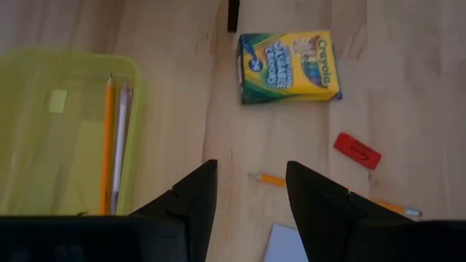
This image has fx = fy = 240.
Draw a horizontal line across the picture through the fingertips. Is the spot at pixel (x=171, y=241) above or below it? below
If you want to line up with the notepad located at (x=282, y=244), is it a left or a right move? right
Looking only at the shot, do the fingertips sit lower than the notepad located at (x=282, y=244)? no
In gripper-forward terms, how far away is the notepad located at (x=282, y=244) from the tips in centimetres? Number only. 8.9
